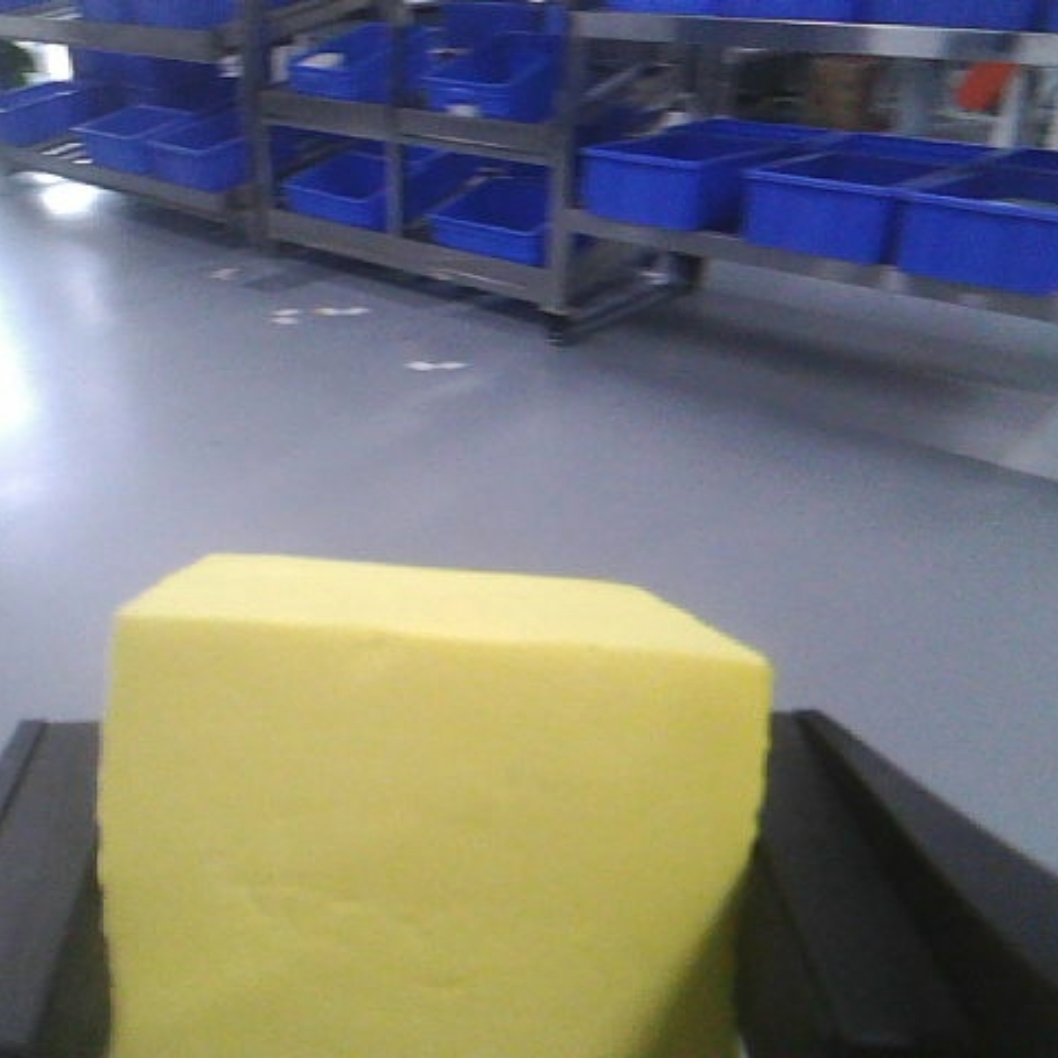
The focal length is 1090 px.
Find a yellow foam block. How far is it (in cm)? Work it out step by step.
Pixel: (426, 818)
Edge pixels: (98, 806), (761, 806)
Apparent span = 761 - 98 = 663 px
True span ≈ 5.5 cm
Depth = focal length × true span / apparent span = 1090 × 5.5 / 663 = 9.0 cm
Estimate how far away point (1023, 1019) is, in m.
0.072
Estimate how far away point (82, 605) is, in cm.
189.0
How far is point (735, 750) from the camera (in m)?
0.092
